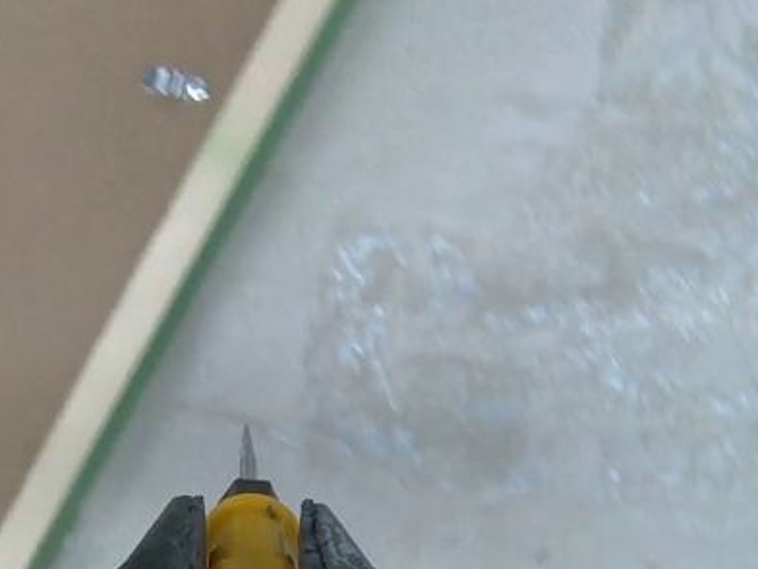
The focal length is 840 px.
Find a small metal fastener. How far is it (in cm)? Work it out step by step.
Position in the image: (171, 84)
Edge pixels: (146, 77), (210, 92)
Size in pixels = √((210 − 146)² + (92 − 77)²) = 66 px
True size ≈ 2.2 cm
Depth = focal length × true size / size in pixels = 840 × 2.2 / 66 = 28.0 cm
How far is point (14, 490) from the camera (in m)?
0.294
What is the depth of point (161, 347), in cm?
28.5
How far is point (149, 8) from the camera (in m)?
0.274
